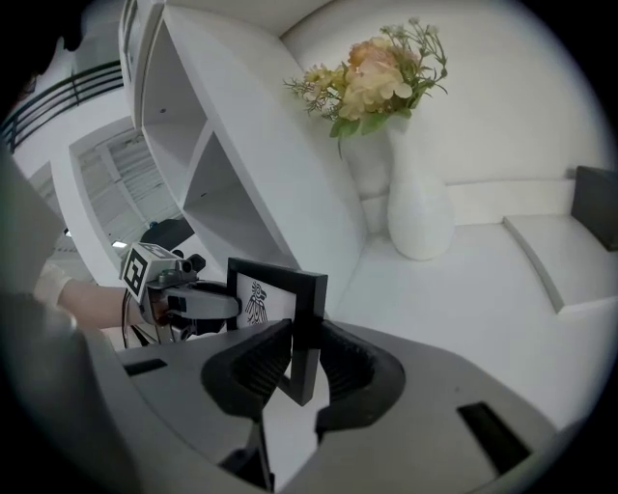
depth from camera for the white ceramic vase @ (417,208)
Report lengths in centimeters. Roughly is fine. 16cm
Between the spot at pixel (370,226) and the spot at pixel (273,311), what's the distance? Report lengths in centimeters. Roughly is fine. 28cm
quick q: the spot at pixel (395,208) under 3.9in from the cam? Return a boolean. False
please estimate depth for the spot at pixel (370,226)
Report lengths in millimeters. 311mm
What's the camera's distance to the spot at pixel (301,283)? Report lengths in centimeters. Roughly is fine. 11cm
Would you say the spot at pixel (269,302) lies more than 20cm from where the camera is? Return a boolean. False
